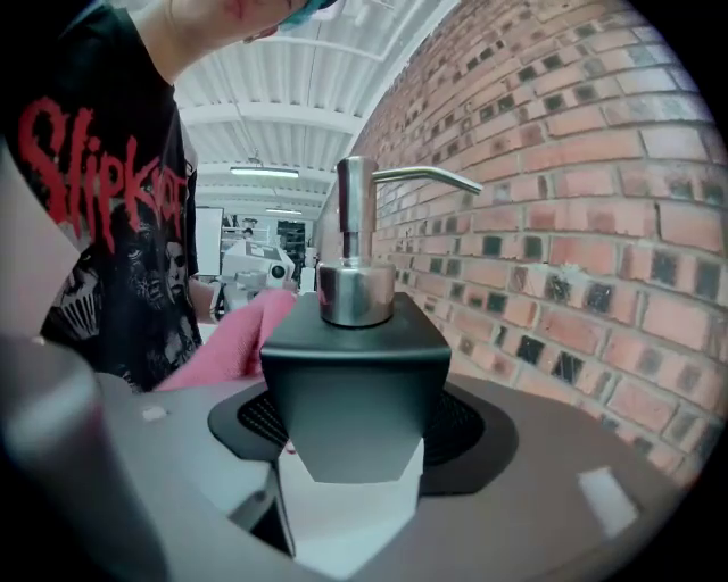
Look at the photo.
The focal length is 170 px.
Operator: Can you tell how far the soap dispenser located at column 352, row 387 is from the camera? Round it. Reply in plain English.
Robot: 6 cm from the camera.
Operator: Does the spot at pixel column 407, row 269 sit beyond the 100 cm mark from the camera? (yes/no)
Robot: no
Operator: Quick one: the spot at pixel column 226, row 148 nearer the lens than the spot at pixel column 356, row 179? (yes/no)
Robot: no
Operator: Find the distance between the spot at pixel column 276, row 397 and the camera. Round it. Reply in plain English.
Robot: That's 6 cm.
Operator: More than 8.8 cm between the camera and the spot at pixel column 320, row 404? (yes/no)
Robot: no
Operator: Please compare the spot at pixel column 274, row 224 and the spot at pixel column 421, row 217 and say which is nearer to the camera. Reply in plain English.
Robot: That would be the spot at pixel column 421, row 217.
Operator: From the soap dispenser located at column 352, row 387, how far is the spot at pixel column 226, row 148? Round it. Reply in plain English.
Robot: 357 cm or so.
